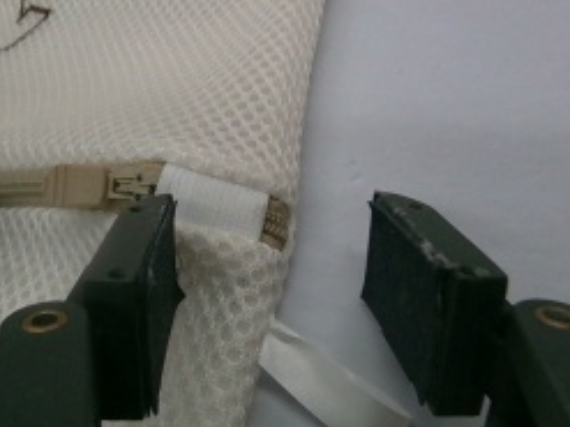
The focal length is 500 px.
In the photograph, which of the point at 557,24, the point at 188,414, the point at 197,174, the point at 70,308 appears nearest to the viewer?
the point at 70,308

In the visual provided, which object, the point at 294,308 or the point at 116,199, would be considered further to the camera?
the point at 116,199

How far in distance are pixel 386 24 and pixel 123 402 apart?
0.444 feet

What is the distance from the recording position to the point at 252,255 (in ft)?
0.330

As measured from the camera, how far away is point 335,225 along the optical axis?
0.386 feet

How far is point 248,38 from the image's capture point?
6.32 inches

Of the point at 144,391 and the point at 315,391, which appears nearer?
the point at 144,391

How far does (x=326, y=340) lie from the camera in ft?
0.314

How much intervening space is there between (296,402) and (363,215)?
0.050m

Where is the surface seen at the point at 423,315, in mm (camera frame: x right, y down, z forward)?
(21, 15, 78)

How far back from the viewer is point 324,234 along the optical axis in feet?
0.371

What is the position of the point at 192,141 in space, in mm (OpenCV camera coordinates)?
(-24, -18, 127)

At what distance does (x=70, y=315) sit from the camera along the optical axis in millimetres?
67

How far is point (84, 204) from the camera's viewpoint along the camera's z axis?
0.405 ft

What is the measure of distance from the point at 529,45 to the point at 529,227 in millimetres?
59

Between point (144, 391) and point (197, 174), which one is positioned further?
point (197, 174)

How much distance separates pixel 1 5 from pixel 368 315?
0.660ft

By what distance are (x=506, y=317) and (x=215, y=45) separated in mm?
128

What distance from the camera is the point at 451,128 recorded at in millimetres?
133

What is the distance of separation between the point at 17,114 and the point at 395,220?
142mm

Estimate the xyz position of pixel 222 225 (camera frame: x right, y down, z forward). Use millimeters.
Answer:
(-14, 3, 107)

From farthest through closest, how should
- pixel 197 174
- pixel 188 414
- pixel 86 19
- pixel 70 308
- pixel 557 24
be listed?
pixel 86 19, pixel 557 24, pixel 197 174, pixel 188 414, pixel 70 308

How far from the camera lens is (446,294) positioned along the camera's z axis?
2.88 inches
